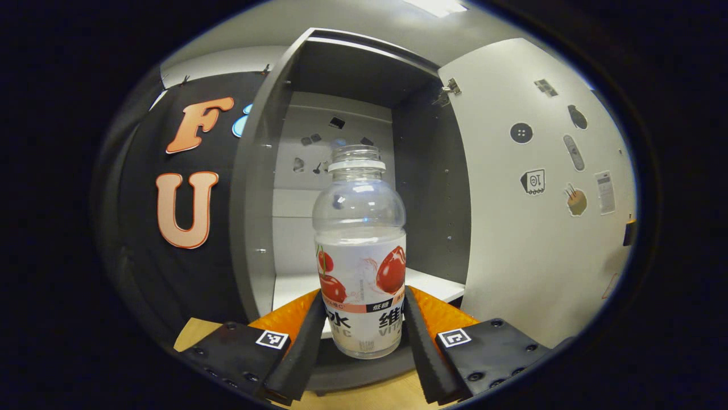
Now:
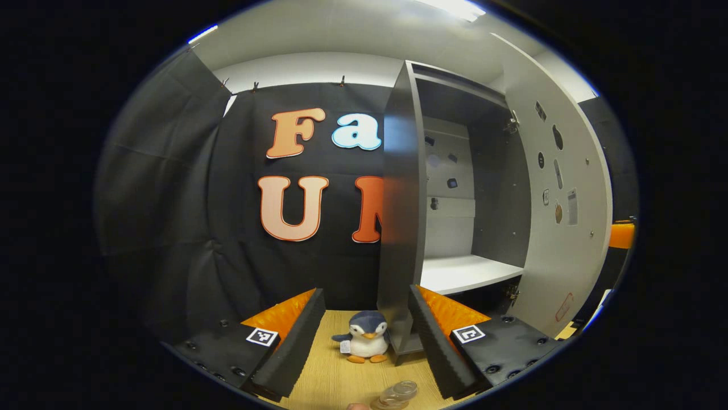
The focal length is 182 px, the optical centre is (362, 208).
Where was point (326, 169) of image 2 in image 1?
[220, 163]
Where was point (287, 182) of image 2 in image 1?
[179, 179]
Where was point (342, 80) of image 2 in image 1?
[266, 68]
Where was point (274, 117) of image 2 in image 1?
[185, 109]
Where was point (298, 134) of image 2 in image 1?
[200, 126]
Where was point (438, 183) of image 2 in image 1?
hidden
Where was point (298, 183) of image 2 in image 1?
[189, 180]
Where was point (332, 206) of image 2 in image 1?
[221, 207]
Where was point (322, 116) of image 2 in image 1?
[229, 105]
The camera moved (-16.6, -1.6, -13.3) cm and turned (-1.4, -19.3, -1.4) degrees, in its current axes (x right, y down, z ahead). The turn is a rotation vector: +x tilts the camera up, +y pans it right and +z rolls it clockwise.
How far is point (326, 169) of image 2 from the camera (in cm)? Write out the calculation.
In image 1: (220, 163)
Lens distortion: too large to triangulate
Depth by eye ~ 75.2 cm
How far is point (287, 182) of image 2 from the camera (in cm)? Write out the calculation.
In image 1: (179, 179)
Lens distortion: too large to triangulate
Depth by eye ~ 72.5 cm
